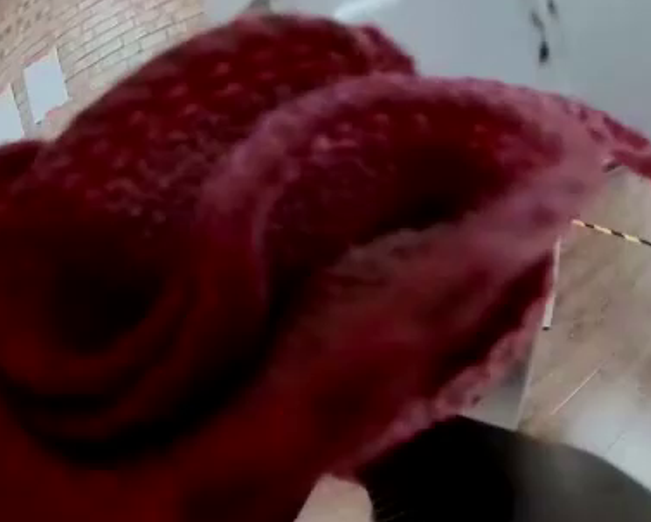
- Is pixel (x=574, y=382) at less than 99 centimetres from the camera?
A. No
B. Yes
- B
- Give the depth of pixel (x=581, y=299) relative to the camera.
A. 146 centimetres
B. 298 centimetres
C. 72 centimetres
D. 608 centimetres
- C
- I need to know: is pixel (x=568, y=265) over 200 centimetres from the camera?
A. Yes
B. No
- B
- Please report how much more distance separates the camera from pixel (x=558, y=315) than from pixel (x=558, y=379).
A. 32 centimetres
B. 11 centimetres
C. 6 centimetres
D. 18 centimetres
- D
